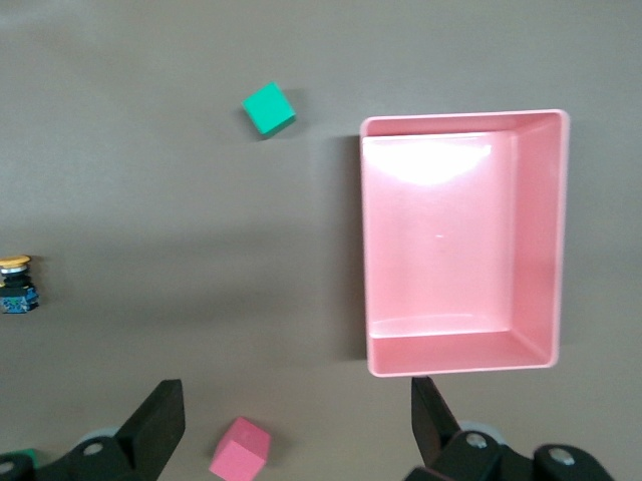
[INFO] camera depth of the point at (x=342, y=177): 21.7 in
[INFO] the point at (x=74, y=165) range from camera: 21.4 in
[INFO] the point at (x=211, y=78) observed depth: 20.8 in
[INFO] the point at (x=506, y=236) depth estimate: 22.4 in
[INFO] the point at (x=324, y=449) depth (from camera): 24.4 in
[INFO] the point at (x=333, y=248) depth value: 22.4 in
